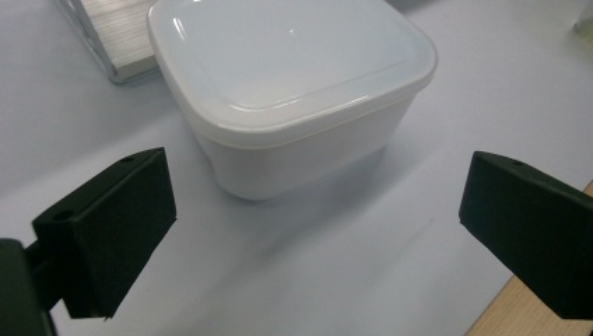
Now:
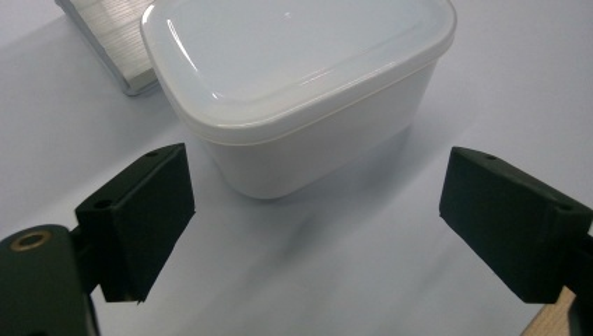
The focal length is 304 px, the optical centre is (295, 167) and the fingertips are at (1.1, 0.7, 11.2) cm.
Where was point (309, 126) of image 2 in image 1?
[304, 138]
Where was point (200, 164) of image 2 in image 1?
[187, 160]
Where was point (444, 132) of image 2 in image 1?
[415, 154]
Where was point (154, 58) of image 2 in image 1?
[162, 54]
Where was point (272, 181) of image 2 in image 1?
[261, 183]
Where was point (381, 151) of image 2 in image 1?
[359, 166]
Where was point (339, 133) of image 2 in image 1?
[327, 146]
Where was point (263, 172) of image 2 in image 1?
[255, 175]
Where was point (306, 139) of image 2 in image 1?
[299, 148]
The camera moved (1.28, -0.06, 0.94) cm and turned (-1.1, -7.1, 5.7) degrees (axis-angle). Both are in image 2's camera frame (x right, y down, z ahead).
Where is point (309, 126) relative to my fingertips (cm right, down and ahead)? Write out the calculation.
In image 1: (304, 138)
Lens distortion: small
With the camera's turn undone = (304, 138) rotated by (1.1, 7.1, -5.7) degrees = (339, 129)
Parallax in x = 339 − 309 = 30 px
Pixels from centre = 339 − 295 = 44 px
Depth = (focal length × move right − pixels from centre × move ahead) / parallax = (304 × 1.28 − 44 × 0.94) / 30 = (389.12 − 41.36) / 30 = 347.76 / 30 = 11.6 cm
Right of the camera = (x − centre x) × depth / focal length = (309 − 295) × 11.6 / 304 = 0.5 cm
Down from the camera = (y − centre y) × depth / focal length = (126 − 167) × 11.6 / 304 = -1.6 cm
Offset = (right, down, depth) − fingertips = (0.5, -1.6, 11.6) − (1.1, 0.7, 11.2) = (-0.6, -2.3, 0.4) cm
Would the fingertips close on that exact spot? no
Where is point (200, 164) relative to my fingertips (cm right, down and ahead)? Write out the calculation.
In image 1: (187, 160)
Lens distortion: small
With the camera's turn undone = (187, 160) rotated by (1.1, 7.1, -5.7) degrees = (227, 163)
Parallax in x = 227 − 200 = 27 px
Pixels from centre = 227 − 295 = -68 px
Depth = (focal length × move right − pixels from centre × move ahead) / parallax = (304 × 1.28 − (-68) × 0.94) / 27 = (389.12 − (-63.92)) / 27 = 453.04 / 27 = 16.8 cm
Right of the camera = (x − centre x) × depth / focal length = (200 − 295) × 16.8 / 304 = -5.2 cm
Down from the camera = (y − centre y) × depth / focal length = (164 − 167) × 16.8 / 304 = -0.2 cm
Offset = (right, down, depth) − fingertips = (-5.2, -0.2, 16.8) − (1.1, 0.7, 11.2) = (-6.3, -0.9, 5.6) cm
Would the fingertips close on that exact spot? no
